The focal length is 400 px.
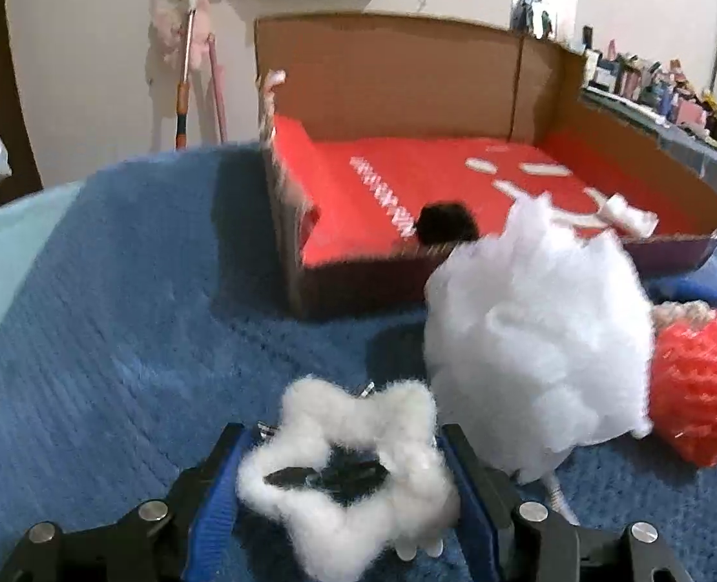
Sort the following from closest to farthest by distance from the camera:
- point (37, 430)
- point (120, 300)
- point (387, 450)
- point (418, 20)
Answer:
point (387, 450), point (37, 430), point (120, 300), point (418, 20)

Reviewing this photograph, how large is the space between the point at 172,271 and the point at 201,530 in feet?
0.578

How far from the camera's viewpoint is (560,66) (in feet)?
1.223

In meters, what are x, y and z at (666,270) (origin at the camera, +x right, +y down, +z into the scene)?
(0.238, -0.023, 0.240)

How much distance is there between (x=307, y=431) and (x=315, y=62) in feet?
1.114

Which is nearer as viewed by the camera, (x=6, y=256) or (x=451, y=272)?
(x=451, y=272)

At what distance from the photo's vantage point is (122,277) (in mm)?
208

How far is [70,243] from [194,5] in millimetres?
1016

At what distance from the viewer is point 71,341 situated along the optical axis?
0.546 ft

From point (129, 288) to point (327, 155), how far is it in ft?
0.712

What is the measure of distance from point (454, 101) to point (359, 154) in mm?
132

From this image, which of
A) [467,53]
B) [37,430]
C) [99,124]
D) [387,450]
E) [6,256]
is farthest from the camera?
[99,124]

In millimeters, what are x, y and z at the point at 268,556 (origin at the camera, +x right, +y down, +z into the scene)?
(-28, 82, 102)

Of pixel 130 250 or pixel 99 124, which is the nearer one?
pixel 130 250

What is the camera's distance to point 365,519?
0.085 m

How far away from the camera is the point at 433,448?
100 millimetres

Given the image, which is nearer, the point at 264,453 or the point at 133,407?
the point at 264,453

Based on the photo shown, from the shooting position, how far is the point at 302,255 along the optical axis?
160 millimetres

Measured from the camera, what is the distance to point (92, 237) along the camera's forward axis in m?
0.244

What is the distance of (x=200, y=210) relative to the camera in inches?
10.54

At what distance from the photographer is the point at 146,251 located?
0.227 metres

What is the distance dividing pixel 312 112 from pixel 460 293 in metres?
0.295

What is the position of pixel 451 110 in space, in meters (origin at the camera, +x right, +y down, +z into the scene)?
(0.101, -0.196, 0.392)
